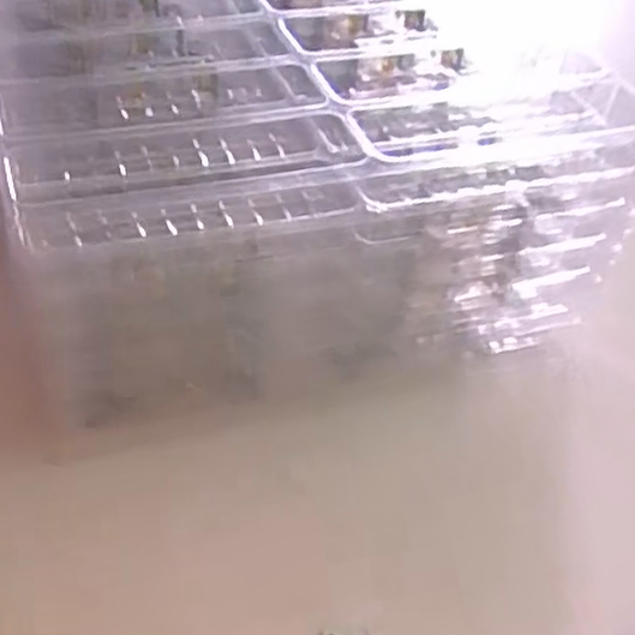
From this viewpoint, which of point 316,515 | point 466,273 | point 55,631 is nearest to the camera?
point 55,631

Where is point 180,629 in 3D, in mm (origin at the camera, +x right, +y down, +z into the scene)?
(-67, 154, 373)

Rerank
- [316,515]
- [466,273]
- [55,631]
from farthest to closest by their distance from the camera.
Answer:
[466,273] → [316,515] → [55,631]

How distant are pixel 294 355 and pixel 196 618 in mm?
149

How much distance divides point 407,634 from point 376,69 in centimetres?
32.0

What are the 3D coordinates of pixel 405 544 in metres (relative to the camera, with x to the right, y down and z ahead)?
(0.044, 0.116, 0.402)

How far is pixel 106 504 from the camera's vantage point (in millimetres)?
408

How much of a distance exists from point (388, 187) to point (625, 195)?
0.135 metres

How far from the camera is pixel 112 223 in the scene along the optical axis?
36.5 centimetres

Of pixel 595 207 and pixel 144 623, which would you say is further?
pixel 595 207

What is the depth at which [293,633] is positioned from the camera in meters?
0.373

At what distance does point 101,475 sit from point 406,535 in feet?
0.546

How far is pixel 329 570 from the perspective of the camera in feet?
1.287

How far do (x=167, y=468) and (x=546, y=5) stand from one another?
1099mm

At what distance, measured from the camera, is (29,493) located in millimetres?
408

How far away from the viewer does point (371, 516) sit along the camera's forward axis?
1.352 ft

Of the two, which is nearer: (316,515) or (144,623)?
(144,623)

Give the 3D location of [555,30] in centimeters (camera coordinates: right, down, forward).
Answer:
(36.7, -44.7, 130.6)

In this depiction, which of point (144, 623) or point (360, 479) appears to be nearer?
point (144, 623)

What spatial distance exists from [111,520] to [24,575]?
51 mm

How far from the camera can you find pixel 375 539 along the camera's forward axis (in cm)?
40.4

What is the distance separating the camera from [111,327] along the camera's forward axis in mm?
392

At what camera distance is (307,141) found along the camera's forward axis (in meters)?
0.436
